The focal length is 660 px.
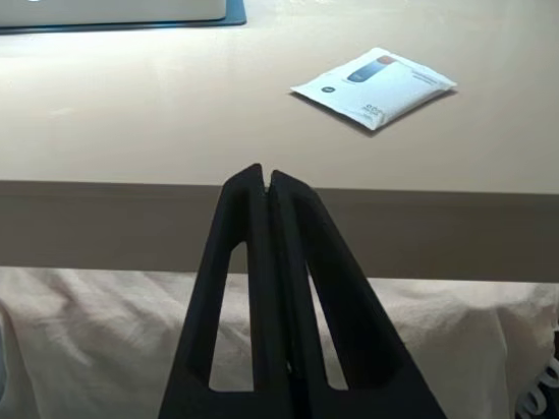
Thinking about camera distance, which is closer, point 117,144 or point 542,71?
point 117,144

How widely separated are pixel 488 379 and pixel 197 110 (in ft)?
1.58

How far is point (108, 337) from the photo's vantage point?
811mm

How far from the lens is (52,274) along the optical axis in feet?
2.71

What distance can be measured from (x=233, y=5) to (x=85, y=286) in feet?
1.28

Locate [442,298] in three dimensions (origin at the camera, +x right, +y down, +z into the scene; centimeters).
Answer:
(18.9, 10.5, 80.4)

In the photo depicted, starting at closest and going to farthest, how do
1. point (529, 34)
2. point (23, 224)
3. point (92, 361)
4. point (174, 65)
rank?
1. point (23, 224)
2. point (174, 65)
3. point (529, 34)
4. point (92, 361)

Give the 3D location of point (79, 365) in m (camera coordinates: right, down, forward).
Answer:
(-0.254, 0.198, 0.813)

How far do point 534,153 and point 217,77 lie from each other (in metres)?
0.29

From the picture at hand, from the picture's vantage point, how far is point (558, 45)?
717 millimetres

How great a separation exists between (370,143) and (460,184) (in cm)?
8.1

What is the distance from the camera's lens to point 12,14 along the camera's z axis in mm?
699

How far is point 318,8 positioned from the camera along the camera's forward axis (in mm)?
777

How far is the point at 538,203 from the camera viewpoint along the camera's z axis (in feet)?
1.71

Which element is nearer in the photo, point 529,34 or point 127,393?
point 529,34

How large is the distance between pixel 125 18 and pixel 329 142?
30.7 centimetres

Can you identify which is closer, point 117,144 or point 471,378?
point 117,144

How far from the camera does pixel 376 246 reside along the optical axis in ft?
1.78

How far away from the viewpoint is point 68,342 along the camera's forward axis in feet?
2.64

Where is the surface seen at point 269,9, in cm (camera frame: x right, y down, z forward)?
(-1.5, -23.2, 77.5)

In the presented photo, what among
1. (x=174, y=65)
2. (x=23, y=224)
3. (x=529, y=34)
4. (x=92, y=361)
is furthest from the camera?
(x=92, y=361)

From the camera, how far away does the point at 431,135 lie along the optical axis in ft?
1.88

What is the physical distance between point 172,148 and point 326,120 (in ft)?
0.45
